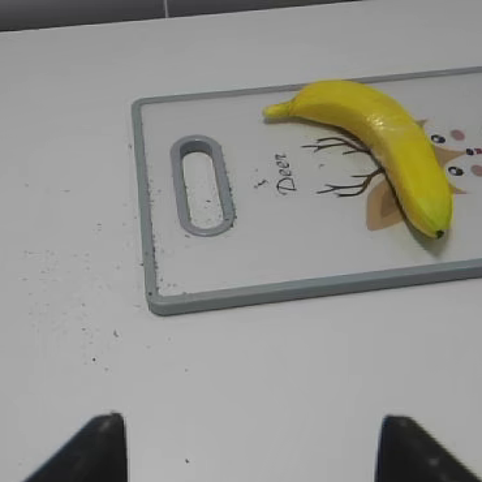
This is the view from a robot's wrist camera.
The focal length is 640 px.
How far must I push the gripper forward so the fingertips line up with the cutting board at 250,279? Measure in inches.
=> 11.7
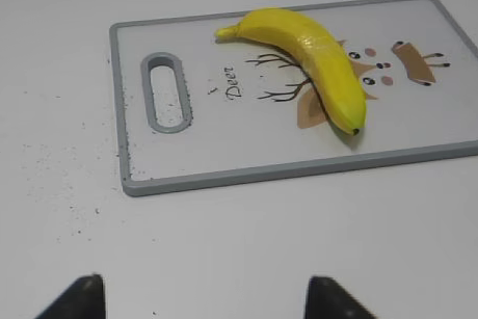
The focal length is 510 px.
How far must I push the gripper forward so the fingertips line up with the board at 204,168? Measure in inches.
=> 11.7
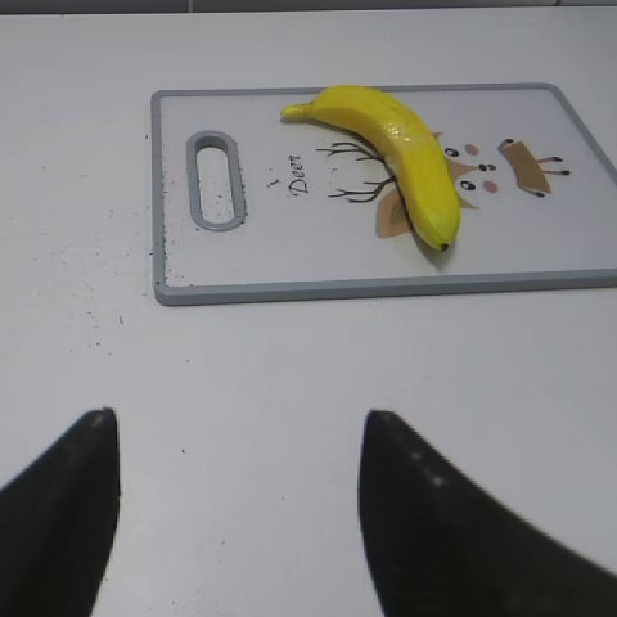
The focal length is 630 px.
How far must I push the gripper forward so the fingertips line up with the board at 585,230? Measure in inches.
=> 13.2
